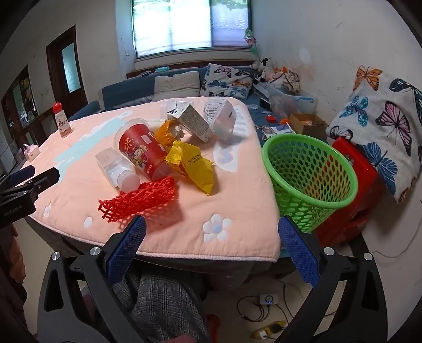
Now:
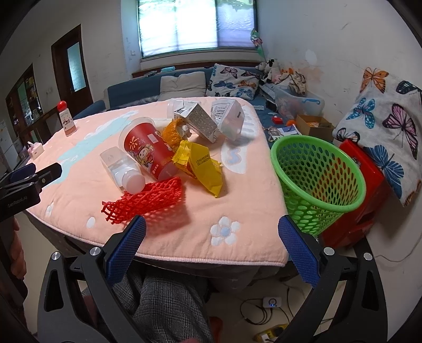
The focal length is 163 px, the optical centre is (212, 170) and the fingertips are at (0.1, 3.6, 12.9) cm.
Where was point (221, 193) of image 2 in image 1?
[213, 191]
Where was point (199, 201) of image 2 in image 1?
[191, 199]
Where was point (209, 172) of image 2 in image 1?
[201, 171]
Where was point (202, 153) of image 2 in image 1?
[194, 153]
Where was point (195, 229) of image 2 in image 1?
[188, 227]
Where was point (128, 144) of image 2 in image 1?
[123, 145]
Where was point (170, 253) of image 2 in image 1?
[164, 250]
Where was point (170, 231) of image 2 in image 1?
[164, 229]
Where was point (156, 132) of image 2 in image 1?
[150, 132]
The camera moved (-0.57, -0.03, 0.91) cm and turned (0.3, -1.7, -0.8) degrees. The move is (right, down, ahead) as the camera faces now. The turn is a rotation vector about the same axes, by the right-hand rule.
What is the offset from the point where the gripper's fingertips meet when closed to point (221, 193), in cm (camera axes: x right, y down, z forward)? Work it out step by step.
In image 1: (213, 191)
Lens distortion: small
Without the rotation = (213, 191) rotated by (-0.3, 1.7, 0.8) degrees = (218, 192)
Shift in x = 218 - 221 = -3 px, too small to triangulate
Depth by eye ≈ 27.1 cm
Right of the camera ≈ 1.4 cm
Down from the camera ≈ 4.0 cm
From the fingertips = (right, down, depth) - fingertips = (1.4, 4.0, 27.1) - (0.1, 3.6, 12.9) = (1.3, 0.4, 14.2) cm
Between the fingers? no
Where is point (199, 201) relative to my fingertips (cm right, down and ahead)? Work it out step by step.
In image 1: (191, 199)
Lens distortion: small
Without the rotation = (191, 199) rotated by (-0.3, 1.7, 0.8) degrees = (195, 200)
Shift in x = 195 - 199 = -4 px, too small to triangulate
Depth by eye ≈ 26.0 cm
Right of the camera ≈ -2.2 cm
Down from the camera ≈ 5.1 cm
From the fingertips = (right, down, depth) - fingertips = (-2.2, 5.1, 26.0) - (0.1, 3.6, 12.9) = (-2.3, 1.5, 13.1) cm
Between the fingers? no
